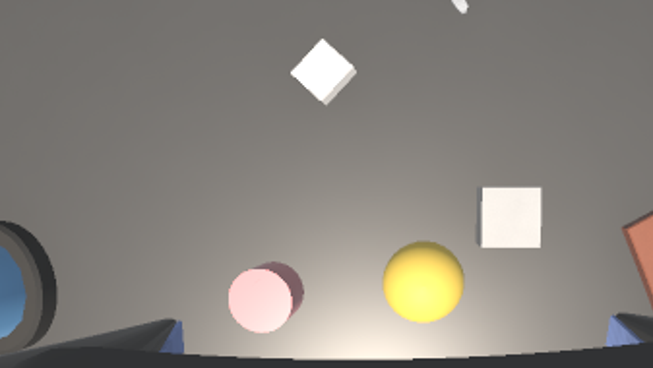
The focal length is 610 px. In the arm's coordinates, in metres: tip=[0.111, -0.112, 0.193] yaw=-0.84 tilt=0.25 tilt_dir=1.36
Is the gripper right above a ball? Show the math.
Ball: at (423, 281)
Going straight down, the gripper lands at: (413, 257)
Error right in the picture ~ 0.005 m
Error up in the picture ~ -0.011 m
Picture right, in the arm's axes = (cos(yaw), sin(yaw)) = (cos(-0.84), sin(-0.84)) = (0.667, -0.745)
Picture up, in the arm's axes = (-sin(yaw), cos(yaw)) = (0.745, 0.667)
Move = error right * picture right + error up * picture up = 0.005 * (0.667, -0.745) + (-0.011) * (0.745, 0.667) = (-0.005, -0.011) m
Goal = tip + move = (0.111, -0.112) + (-0.005, -0.011) = (0.106, -0.123) m
Distance to move = sqrt((-0.005)**2 + (-0.011)**2) = 0.012 m
Lined up (within 0.02 m)? 0.012 < 0.02, so yes
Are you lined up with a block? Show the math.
Block: at (324, 72)
Going straight down, the gripper lands at: (413, 257)
Error right in the picture ~ -0.048 m
Error up in the picture ~ 0.097 m
Picture right, in the arm's axes = (cos(yaw), sin(yaw)) = (cos(-0.84), sin(-0.84)) = (0.667, -0.745)
Picture up, in the arm's axes = (-sin(yaw), cos(yaw)) = (0.745, 0.667)
Move = error right * picture right + error up * picture up = -0.048 * (0.667, -0.745) + 0.097 * (0.745, 0.667) = (0.040, 0.100) m
Goal = tip + move = (0.111, -0.112) + (0.040, 0.100) = (0.151, -0.012) m
Distance to move = sqrt(0.040**2 + 0.100**2) = 0.108 m
Lined up (within 0.02 m)? 0.108 >= 0.02, so no
